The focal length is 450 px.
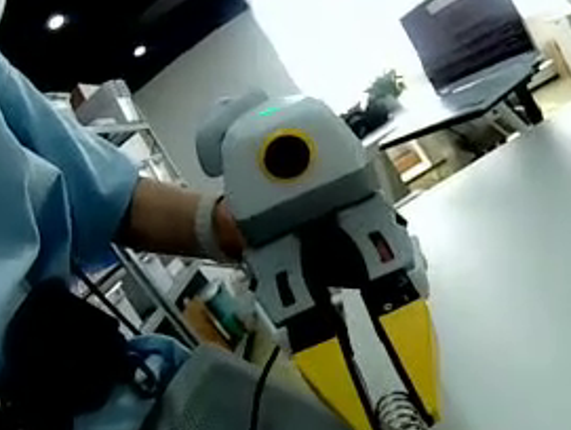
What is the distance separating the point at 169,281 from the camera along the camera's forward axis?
2458 mm

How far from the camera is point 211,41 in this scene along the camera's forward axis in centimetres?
428.2

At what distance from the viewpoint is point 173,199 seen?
398 mm

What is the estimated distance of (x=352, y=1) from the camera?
394.7 cm

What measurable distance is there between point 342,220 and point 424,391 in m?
0.109

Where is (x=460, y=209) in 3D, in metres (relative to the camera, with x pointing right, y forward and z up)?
(0.260, 0.631, 0.010)

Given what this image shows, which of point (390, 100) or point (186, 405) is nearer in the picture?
point (186, 405)

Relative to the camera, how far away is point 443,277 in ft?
1.581

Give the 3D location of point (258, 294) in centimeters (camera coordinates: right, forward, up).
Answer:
(-1.4, 21.3, -3.8)

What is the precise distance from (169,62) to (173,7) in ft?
2.435

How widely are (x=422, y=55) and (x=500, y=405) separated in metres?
1.006

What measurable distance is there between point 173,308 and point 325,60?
2.876 m

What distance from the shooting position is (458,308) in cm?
40.5

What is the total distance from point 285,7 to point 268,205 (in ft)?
14.341

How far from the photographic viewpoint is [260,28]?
13.707 feet

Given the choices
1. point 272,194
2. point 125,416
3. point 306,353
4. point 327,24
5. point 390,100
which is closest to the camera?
point 306,353

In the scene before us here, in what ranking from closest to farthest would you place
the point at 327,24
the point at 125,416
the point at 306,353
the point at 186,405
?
the point at 306,353 → the point at 125,416 → the point at 186,405 → the point at 327,24

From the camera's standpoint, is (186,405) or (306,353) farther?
(186,405)

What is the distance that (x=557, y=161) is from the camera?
22.05 inches

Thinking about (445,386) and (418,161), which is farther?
(418,161)

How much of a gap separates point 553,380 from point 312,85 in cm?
420.4

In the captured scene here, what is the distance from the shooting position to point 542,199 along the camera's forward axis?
19.27 inches

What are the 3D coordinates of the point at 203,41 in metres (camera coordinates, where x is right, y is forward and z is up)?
(-0.919, 4.298, 1.759)
